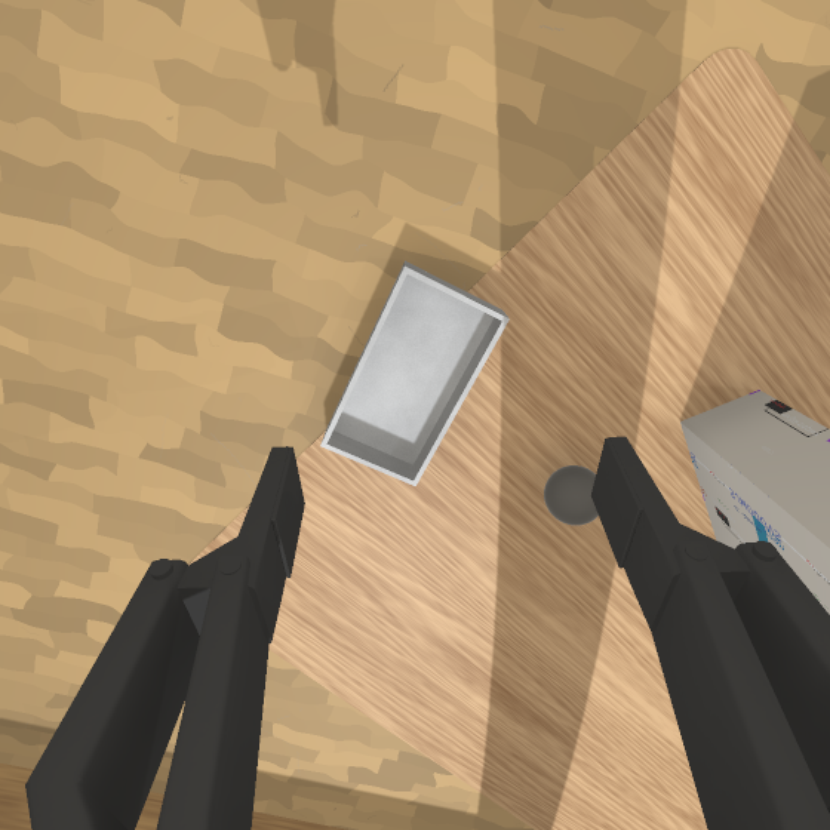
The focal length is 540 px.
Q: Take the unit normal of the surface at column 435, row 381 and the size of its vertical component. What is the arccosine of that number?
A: 0°
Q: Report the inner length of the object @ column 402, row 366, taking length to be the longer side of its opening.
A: 10 centimeters
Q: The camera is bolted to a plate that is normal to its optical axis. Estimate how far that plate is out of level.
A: 22°
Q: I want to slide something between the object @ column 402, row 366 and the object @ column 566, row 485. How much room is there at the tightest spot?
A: 7 centimeters
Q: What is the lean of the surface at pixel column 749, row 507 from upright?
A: 0°
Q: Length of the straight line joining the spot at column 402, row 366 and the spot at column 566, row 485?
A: 11 centimeters
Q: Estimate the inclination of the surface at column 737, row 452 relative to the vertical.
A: 0°
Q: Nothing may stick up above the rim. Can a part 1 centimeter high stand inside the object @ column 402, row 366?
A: yes
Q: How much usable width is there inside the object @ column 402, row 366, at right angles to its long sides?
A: 5 centimeters
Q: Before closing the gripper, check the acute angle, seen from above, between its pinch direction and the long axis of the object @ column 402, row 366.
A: 62°
